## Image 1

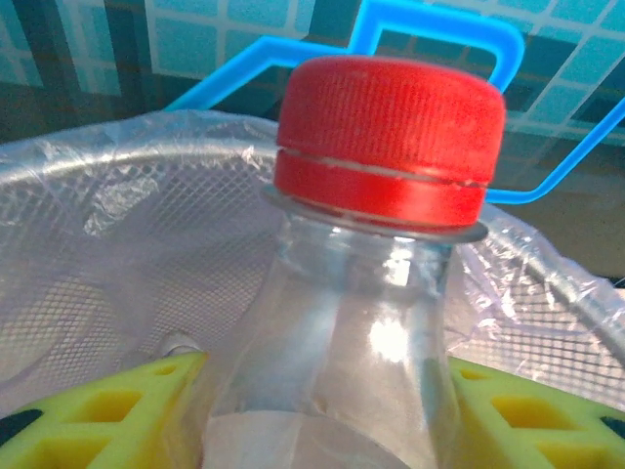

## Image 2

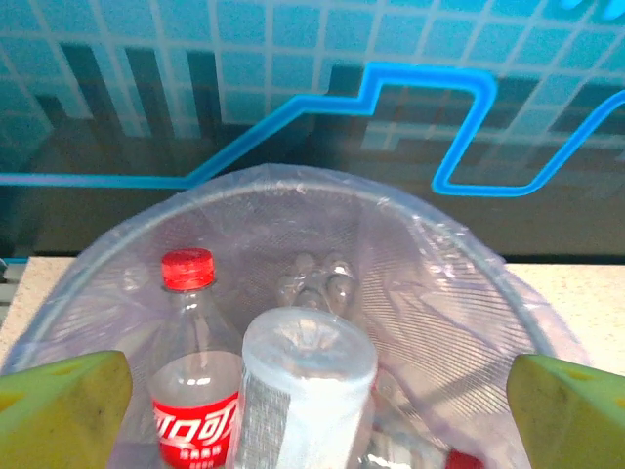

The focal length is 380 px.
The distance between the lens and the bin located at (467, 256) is 0.217 m.
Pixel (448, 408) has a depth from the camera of 0.267 m.
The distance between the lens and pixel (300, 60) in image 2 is 0.286 m.
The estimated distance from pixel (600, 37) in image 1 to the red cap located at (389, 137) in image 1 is 0.274 m.
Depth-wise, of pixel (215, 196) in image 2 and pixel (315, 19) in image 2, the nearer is pixel (215, 196) in image 2.
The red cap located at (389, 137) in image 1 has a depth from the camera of 0.060 m.
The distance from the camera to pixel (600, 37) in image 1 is 0.242 m.
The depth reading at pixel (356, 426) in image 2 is 0.185 m.
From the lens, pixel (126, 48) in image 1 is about 0.214 m away.
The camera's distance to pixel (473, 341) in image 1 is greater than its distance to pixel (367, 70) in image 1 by 0.086 m.
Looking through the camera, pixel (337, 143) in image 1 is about 0.063 m away.
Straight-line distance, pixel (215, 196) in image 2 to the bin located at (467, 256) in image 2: 0.150 m.
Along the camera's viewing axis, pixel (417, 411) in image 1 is 0.066 m out.
